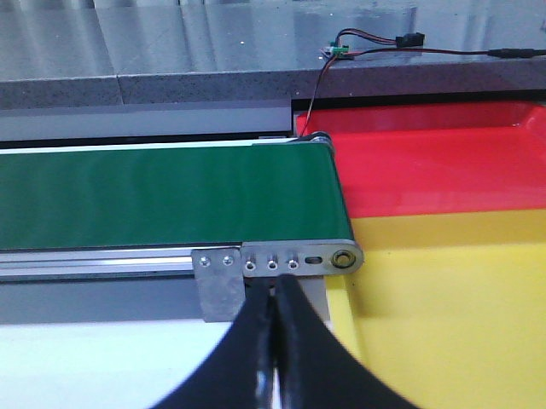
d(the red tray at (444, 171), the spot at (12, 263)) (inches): 17.1
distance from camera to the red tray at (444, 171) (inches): 19.2
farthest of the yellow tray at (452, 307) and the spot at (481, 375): yellow tray at (452, 307)
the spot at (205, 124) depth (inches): 23.6
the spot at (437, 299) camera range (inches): 12.7
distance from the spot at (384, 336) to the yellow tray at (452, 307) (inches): 2.4
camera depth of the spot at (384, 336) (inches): 11.7
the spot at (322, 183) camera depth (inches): 13.7
